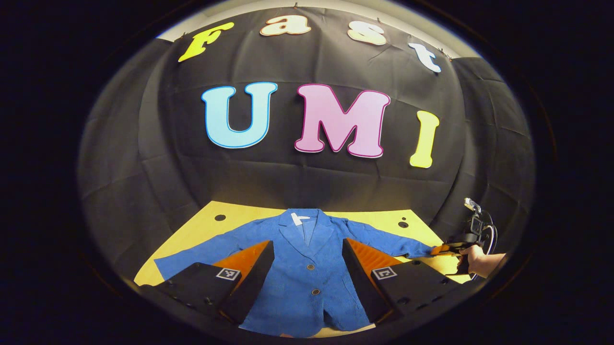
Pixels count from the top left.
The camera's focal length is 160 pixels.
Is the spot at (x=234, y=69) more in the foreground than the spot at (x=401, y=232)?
Yes.
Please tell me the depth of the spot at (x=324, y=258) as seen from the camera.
Approximately 0.428 m.
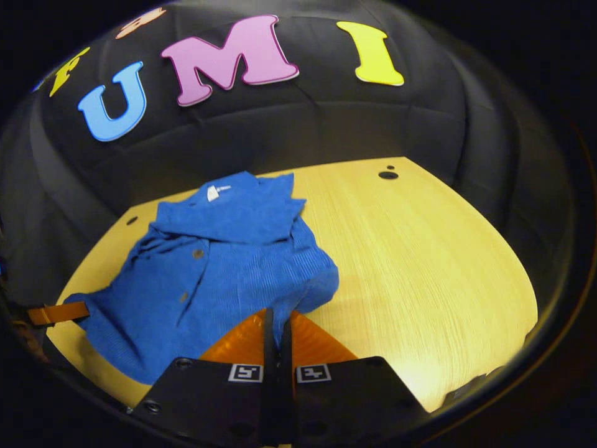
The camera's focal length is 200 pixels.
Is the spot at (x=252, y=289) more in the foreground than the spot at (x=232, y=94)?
Yes.
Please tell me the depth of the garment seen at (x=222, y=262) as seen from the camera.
Approximately 0.287 m.
